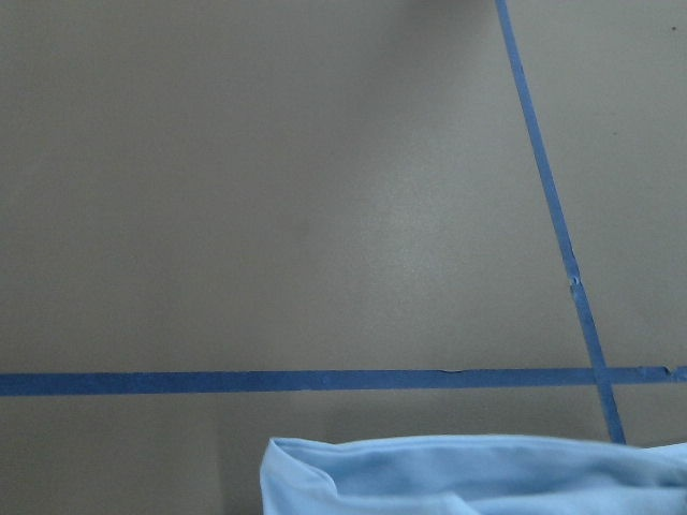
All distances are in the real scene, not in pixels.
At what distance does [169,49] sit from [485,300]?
0.258m

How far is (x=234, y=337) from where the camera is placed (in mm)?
257

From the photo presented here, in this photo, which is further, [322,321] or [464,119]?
[464,119]

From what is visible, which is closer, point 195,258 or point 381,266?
point 195,258

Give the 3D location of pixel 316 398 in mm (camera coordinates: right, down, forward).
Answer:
(-14, 70, 253)

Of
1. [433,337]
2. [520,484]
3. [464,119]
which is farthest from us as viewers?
[464,119]

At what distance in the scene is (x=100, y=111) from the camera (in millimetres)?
295

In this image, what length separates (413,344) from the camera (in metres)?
0.278

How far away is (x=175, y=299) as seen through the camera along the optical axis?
25.8 centimetres

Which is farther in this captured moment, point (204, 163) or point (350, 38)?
point (350, 38)

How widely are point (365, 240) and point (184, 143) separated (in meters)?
0.123

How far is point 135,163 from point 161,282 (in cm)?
7.6

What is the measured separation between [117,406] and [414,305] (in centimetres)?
16.2

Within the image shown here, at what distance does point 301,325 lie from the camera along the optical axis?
26.8cm

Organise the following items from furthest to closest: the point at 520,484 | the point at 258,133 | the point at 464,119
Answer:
1. the point at 464,119
2. the point at 258,133
3. the point at 520,484

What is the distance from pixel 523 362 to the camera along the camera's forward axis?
0.948 ft

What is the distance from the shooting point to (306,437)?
245mm

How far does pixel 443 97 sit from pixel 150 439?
0.291 m

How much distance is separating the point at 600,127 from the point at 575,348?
0.623ft

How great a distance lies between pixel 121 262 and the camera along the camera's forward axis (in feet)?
0.855

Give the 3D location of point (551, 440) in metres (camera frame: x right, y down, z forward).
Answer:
(0.109, 0.095, 0.262)

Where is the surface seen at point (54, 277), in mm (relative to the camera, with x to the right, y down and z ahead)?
(-145, 8, 250)

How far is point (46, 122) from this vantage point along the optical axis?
0.932ft
